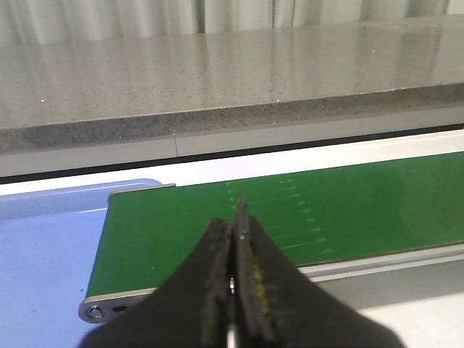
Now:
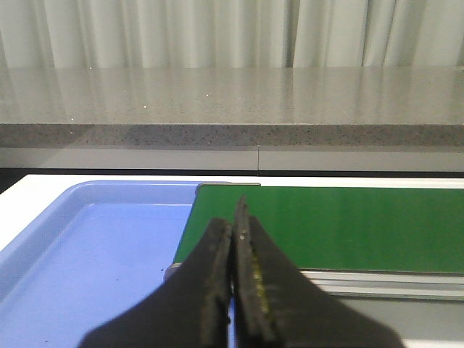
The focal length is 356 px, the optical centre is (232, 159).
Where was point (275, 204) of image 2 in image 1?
[191, 205]
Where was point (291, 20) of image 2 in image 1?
out of view
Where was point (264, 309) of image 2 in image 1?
on the gripper
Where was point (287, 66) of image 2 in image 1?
[199, 31]
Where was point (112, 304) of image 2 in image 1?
[30, 338]
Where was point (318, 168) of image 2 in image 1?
[236, 148]
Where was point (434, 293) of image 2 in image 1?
[336, 277]
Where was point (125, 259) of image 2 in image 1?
[40, 285]
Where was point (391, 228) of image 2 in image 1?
[298, 216]
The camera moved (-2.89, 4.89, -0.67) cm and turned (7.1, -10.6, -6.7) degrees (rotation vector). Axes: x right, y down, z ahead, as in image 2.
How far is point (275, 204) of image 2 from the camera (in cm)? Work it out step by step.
In image 1: (191, 205)
Lens distortion: small
Corrected for the turn = (191, 205) rotated by (-7.1, 10.6, 6.7) degrees = (249, 249)
Disparity in y = 249 - 204 = 45 px
Pixels from centre = 249 - 159 = 90 px
Depth = (focal length · move down - pixels from centre · move ahead) / disparity = (356 · 4.89 - 90 · (-0.67)) / 45 = (1740.84 - (-60.3)) / 45 = 1801.14 / 45 = 40.0 cm
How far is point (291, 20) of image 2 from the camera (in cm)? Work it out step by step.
In image 1: out of view, so can't triangulate
Depth by eye ≈ 106.7 cm
